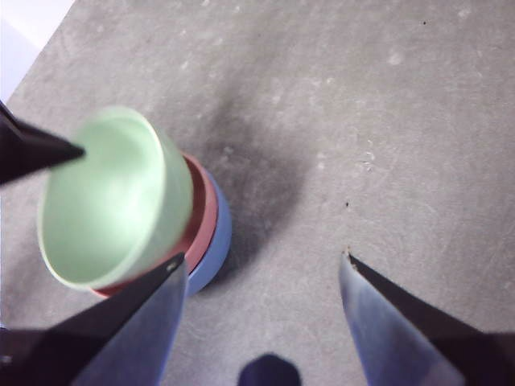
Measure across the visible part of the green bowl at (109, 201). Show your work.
Real size ~ 12.8 cm
Edge pixels: (50, 268), (169, 141)
Apparent size = sqrt((169 - 50)**2 + (268 - 141)**2) = 174 px
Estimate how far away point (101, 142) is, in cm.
30.6
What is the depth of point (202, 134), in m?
0.49
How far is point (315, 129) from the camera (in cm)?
41.9
